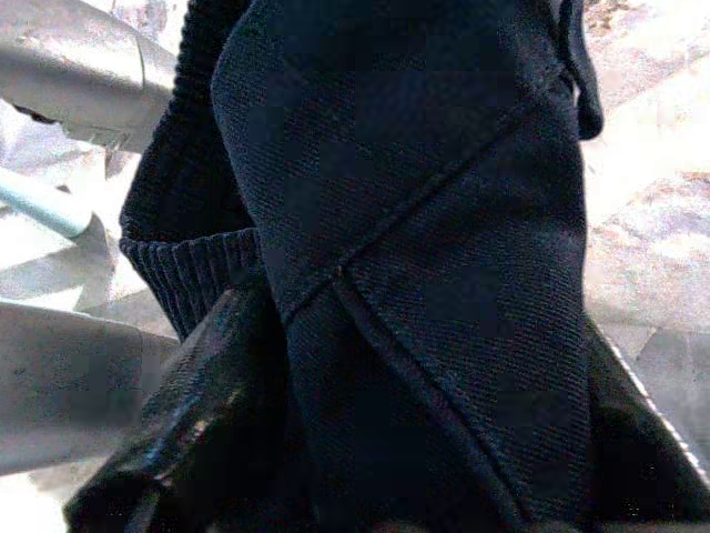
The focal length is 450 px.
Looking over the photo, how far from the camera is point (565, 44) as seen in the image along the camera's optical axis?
0.236 feet

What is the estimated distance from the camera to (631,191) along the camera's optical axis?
32.39 inches

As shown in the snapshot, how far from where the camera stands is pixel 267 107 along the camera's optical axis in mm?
72

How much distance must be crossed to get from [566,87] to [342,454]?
67 millimetres

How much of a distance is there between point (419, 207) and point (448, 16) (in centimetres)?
2.9

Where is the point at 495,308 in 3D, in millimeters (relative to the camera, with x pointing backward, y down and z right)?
(-61, 6, 19)

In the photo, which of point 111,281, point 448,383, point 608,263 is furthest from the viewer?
point 111,281

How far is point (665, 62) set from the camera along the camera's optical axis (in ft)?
2.941

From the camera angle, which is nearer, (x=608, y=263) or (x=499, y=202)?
(x=499, y=202)

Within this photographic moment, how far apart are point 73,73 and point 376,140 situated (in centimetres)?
28.6

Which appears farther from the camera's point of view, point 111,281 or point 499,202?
point 111,281

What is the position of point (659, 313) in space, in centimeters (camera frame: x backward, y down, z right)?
(-75.5, 9.0, 51.5)

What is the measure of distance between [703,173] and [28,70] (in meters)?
1.000

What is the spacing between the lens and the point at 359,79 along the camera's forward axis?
0.225 feet

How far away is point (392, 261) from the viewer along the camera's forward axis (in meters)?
0.064

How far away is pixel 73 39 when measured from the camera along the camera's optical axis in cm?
27.3

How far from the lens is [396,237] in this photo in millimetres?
64

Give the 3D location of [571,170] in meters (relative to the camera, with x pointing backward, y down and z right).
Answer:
(-0.069, -0.014, 0.034)

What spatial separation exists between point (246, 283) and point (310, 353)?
0.83 inches

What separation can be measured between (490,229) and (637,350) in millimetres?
826

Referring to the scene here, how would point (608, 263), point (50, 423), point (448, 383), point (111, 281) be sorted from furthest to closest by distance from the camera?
point (111, 281) → point (608, 263) → point (50, 423) → point (448, 383)

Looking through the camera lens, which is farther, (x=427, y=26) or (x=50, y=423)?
(x=50, y=423)

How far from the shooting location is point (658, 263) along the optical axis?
77.9 cm
